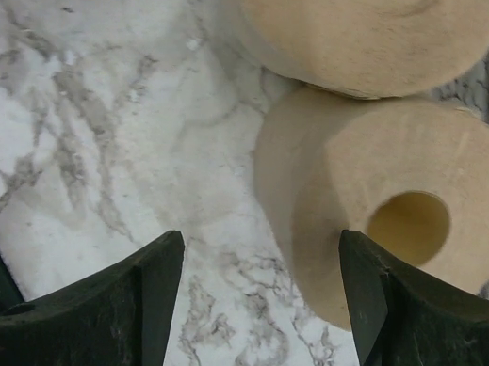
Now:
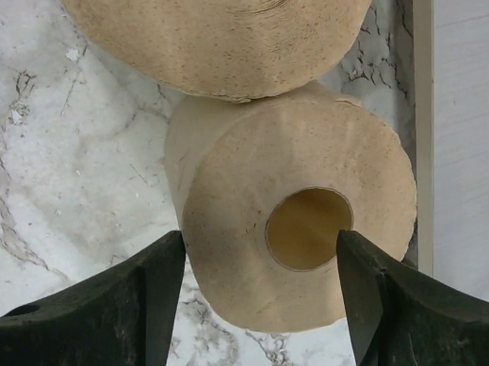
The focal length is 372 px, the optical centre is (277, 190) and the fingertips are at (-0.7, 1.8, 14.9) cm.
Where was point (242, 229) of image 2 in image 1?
[344, 221]
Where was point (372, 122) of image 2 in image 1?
[486, 135]
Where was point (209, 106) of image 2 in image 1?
[326, 102]
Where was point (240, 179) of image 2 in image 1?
[354, 172]
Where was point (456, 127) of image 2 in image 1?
out of view
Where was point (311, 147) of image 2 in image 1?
[424, 151]
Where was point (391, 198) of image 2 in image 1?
out of view
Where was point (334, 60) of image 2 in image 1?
[462, 69]
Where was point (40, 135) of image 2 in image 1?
[150, 114]
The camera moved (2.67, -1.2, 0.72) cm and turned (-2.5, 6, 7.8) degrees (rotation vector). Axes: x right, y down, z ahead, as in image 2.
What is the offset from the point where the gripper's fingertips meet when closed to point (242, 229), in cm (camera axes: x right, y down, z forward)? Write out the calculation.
In image 1: (344, 221)
Lens distortion: small
Corrected for the turn = (344, 221) rotated by (2.5, -6, -7.8) degrees = (307, 198)
Parallax in x = 307 - 242 = 65 px
Pixels from centre = 307 - 277 = 30 px
Depth = (focal length * move right - pixels from centre * move ahead) / parallax = (372 * 2.67 - 30 * 0.72) / 65 = (993.24 - 21.6) / 65 = 971.64 / 65 = 14.9 cm
Right of the camera = (x - centre x) * depth / focal length = (242 - 277) * 14.9 / 372 = -1.4 cm
Down from the camera = (y - centre y) * depth / focal length = (229 - 190) * 14.9 / 372 = 1.6 cm
From the fingertips = (right, down, depth) - fingertips = (-1.4, 1.6, 14.9) - (-0.7, 1.8, 14.9) = (-0.7, -0.2, 0.0) cm
Would closing now pinch that exact spot? yes
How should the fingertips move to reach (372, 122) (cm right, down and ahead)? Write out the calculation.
In image 1: (486, 135)
Lens distortion: small
Corrected for the turn = (486, 135) rotated by (2.5, -6, -7.8) degrees = (429, 97)
Parallax in x = 429 - 372 = 57 px
Pixels from centre = 429 - 277 = 152 px
Depth = (focal length * move right - pixels from centre * move ahead) / parallax = (372 * 2.67 - 152 * 0.72) / 57 = (993.24 - 109.44) / 57 = 883.8 / 57 = 15.5 cm
Right of the camera = (x - centre x) * depth / focal length = (372 - 277) * 15.5 / 372 = 4.0 cm
Down from the camera = (y - centre y) * depth / focal length = (122 - 190) * 15.5 / 372 = -2.8 cm
From the fingertips = (right, down, depth) - fingertips = (4.0, -2.8, 15.5) - (-0.7, 1.8, 14.9) = (4.7, -4.6, 0.6) cm
Would closing now pinch that exact spot? no
